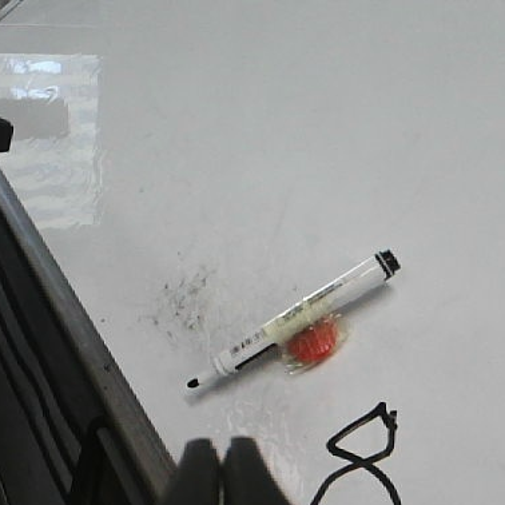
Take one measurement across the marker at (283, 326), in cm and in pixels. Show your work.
Physical span ≈ 14.4 cm
Edge pixels: (187, 385), (394, 259)
Span in pixels = √((394 − 187)² + (385 − 259)²) = 242 px
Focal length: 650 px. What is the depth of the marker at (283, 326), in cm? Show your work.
Distance from the camera = focal length × physical span / span in pixels = 650 × 14.4 / 242 = 38.7 cm
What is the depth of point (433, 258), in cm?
36.4
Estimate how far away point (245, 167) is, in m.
0.480
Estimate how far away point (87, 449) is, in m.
0.580
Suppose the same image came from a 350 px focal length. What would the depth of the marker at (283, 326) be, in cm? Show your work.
Distance from the camera = focal length × physical span / span in pixels = 350 × 14.4 / 242 = 20.8 cm
